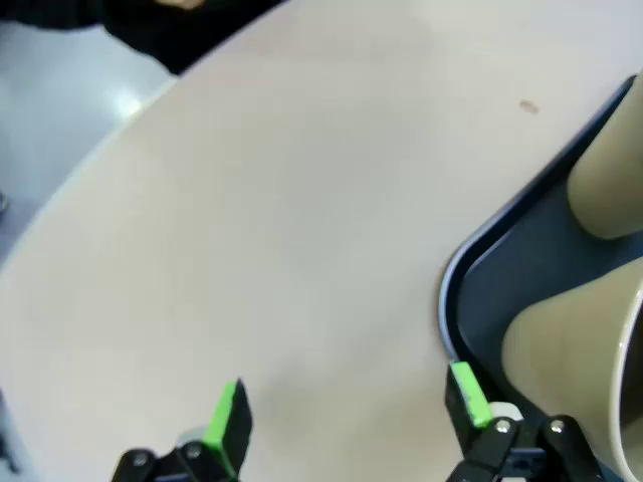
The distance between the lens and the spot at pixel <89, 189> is thirty-one centimetres.
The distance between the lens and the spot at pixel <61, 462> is twenty-six centimetres.
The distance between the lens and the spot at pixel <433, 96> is twenty-six centimetres.
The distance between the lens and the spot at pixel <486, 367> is twenty-one centimetres.
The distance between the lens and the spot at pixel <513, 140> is twenty-four centimetres.
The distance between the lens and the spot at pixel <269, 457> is twenty-three centimetres.
